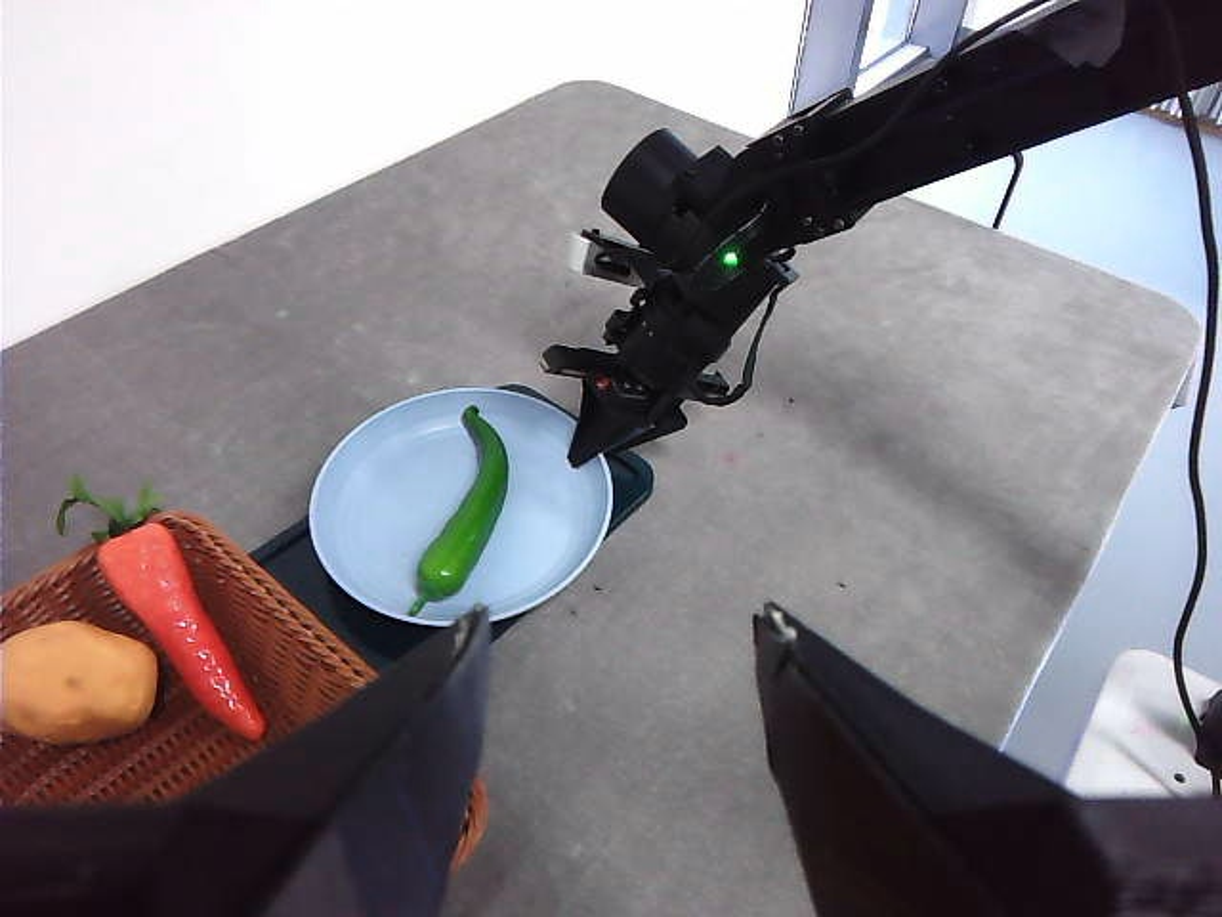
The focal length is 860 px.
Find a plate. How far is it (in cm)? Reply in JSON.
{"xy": [396, 476], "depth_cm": 62.5}
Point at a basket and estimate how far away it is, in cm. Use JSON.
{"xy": [298, 667], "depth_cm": 47.3}
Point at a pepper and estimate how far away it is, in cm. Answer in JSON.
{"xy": [447, 562], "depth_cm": 55.0}
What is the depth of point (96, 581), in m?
0.498
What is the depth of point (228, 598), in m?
0.501
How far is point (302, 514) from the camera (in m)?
0.604
